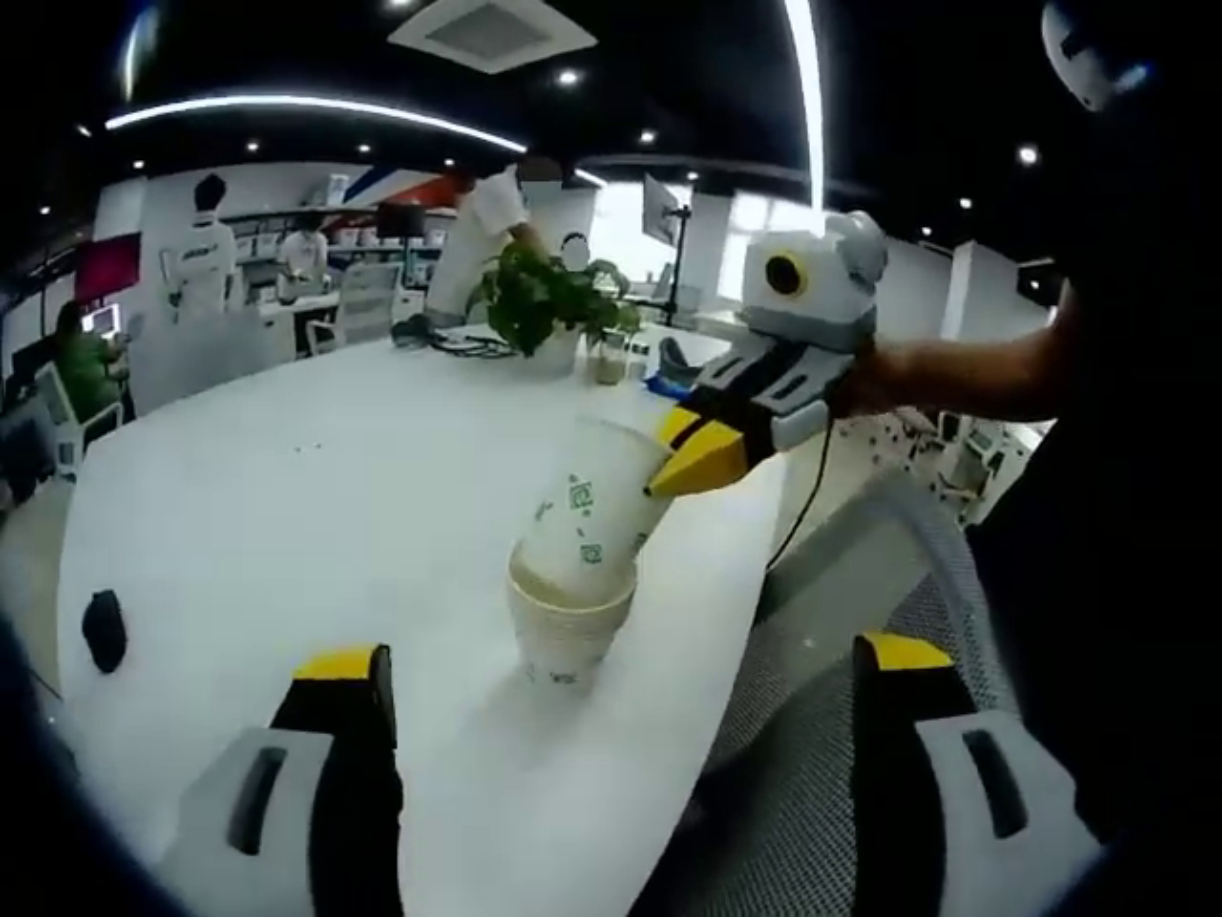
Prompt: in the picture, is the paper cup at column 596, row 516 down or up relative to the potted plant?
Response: down

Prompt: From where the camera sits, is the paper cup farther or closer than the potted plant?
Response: closer

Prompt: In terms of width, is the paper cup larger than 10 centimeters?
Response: No.

